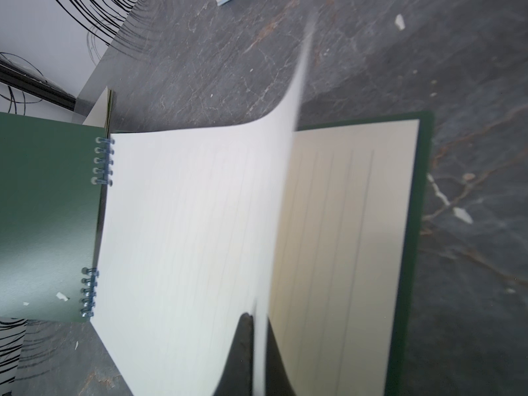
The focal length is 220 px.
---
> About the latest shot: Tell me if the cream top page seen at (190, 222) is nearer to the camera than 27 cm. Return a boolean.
True
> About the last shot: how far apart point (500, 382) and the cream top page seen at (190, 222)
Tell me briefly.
15.1 cm or so.
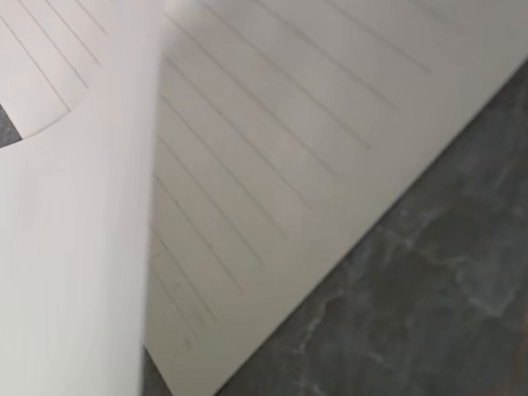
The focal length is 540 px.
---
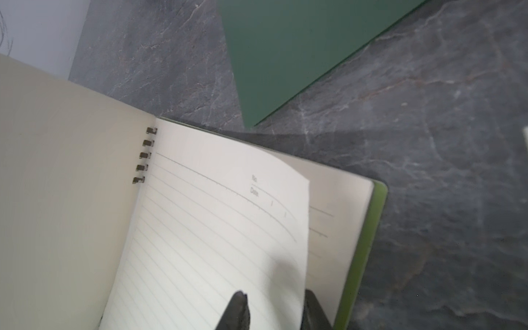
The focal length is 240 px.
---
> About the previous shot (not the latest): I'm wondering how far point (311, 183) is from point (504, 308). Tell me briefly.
Just about 4.1 cm.
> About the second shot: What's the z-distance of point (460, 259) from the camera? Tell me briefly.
It's 11.1 cm away.
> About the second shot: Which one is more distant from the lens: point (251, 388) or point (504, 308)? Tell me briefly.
Point (251, 388) is farther.
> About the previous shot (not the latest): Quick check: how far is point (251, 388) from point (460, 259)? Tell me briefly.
My estimate is 5.0 cm.
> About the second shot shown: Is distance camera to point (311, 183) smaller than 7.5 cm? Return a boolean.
False
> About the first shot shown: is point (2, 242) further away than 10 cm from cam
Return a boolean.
True
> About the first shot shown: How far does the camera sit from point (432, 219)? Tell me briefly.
Close to 8.9 cm.
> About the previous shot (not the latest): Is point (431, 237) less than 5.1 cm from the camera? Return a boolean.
False
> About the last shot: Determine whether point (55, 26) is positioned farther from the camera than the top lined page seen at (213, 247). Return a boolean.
True
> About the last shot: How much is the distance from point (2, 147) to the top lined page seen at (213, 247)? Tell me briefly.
Around 12.0 cm.
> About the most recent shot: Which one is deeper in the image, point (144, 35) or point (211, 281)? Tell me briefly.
Point (144, 35) sits farther back.
